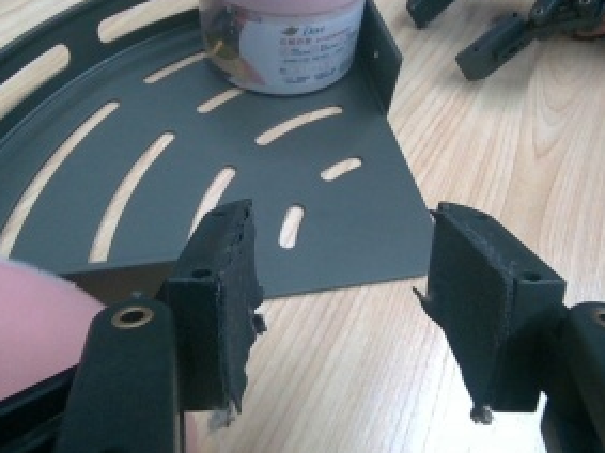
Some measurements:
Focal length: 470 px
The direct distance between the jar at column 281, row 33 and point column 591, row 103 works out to eight inches.
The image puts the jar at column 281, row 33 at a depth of nine inches.
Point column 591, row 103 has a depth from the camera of eleven inches.
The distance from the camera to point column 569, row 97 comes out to eleven inches.
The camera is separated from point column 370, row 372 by seven inches.
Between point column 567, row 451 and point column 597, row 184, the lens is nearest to point column 567, row 451.
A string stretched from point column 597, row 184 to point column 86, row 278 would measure ten inches.
